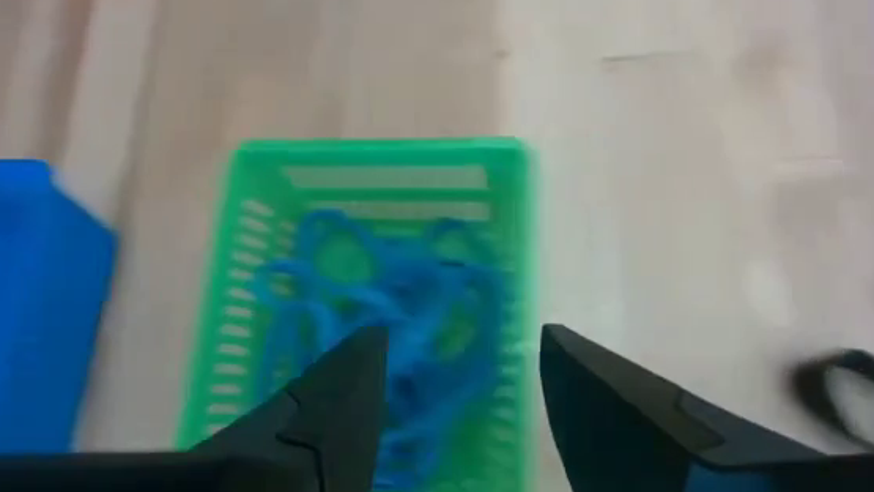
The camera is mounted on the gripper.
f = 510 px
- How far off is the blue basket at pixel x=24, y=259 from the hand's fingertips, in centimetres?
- 18.1 centimetres
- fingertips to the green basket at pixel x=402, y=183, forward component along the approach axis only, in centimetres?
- 10.0 centimetres
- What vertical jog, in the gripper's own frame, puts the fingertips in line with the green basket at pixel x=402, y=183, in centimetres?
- Up by 1.3 centimetres
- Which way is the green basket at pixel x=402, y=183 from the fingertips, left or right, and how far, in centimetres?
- Left by 1.6 centimetres
